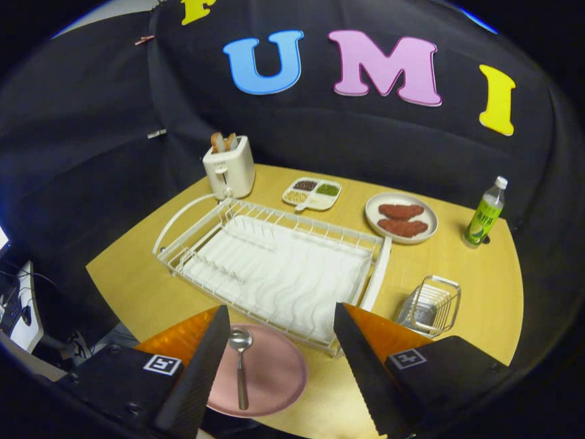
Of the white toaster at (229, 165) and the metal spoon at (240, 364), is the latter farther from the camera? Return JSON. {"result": false}
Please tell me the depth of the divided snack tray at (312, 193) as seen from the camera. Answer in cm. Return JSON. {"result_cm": 62.8}
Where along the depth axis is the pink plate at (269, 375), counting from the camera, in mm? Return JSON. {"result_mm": 237}
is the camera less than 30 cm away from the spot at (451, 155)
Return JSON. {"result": false}
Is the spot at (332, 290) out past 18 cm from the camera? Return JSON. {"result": true}
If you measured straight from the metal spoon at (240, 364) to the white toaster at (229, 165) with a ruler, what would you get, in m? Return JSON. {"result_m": 0.517}
